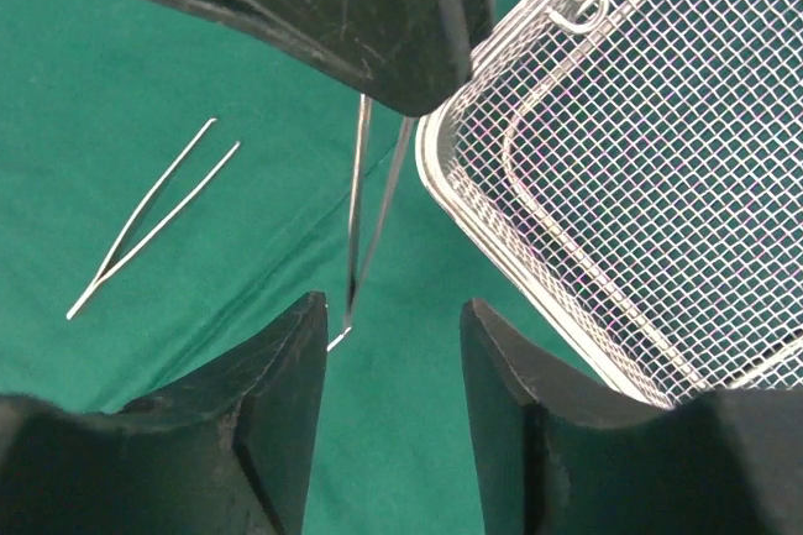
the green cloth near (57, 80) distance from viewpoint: 26 cm.
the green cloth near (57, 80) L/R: Left.
